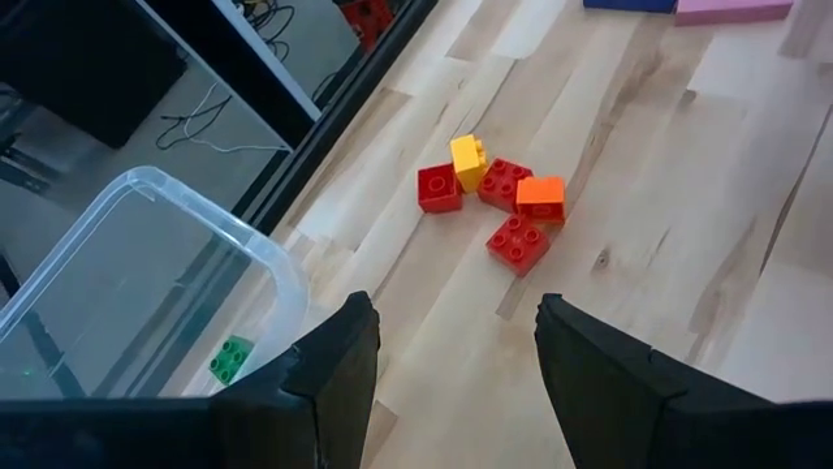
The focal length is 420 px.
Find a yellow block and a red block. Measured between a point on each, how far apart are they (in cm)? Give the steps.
Yellow block: pixel (466, 145), depth ≈ 33.1 cm
Red block: pixel (518, 242), depth ≈ 29.6 cm
Offset in the image plane ≈ 8.3 cm
Depth offset = 33.1 - 29.6 = 3.5 cm
Total distance = sqrt(offset in the image plane^2 + depth offset^2) = sqrt(8.3^2 + 3.5^2) = 9.0 cm
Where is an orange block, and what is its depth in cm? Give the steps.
Pixel: (539, 201)
Opposite edges: (517, 200), (564, 200)
Size in pixels = 564 - 517 = 47 px
Real size ≈ 3.1 cm
Distance = focal length * real size / size in pixels = 420 * 3.1 / 47 = 27.7 cm
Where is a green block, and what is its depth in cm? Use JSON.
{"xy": [236, 349], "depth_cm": 33.7}
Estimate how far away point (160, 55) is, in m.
2.170
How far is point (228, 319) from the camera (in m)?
0.381
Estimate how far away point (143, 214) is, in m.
0.275
